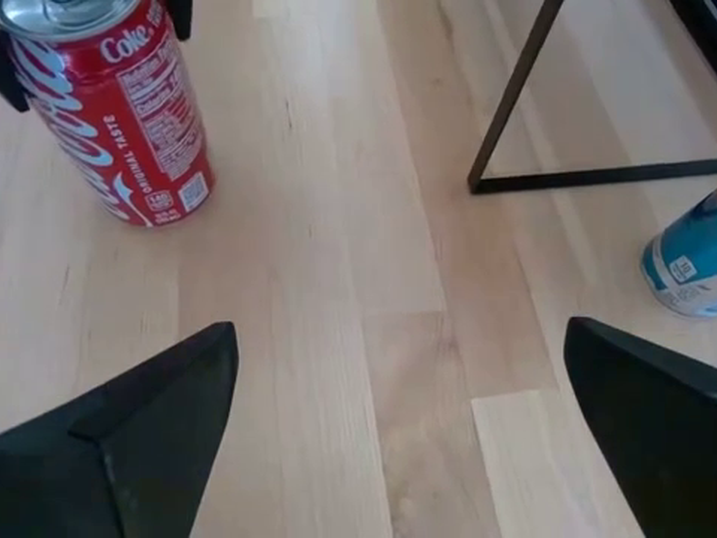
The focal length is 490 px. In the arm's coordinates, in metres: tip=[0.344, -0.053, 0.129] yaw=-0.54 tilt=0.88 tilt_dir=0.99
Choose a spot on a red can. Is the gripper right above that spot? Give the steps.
Red can: at (93, 47)
Where the gripper would land: (364, 452)
Offset right in the image ≈ -0.101 m
Offset up in the image ≈ 0.110 m
Image right, in the arm's axes = (cos(yaw), sin(yaw)) = (cos(-0.54), sin(-0.54)) = (0.858, -0.514)
Image up, in the arm's axes = (-sin(yaw), cos(yaw)) = (0.514, 0.858)
Move = offset right × image right + offset up × image up = -0.101 × (0.858, -0.514) + 0.110 × (0.514, 0.858) = (-0.030, 0.146) m
New position = tip + move = (0.344, -0.053) + (-0.030, 0.146) = (0.314, 0.093) m
Length of the move = √((-0.030)² + 0.146²) = 0.149 m
Lined up (within 0.02 m)? 0.149 ≥ 0.02, so no
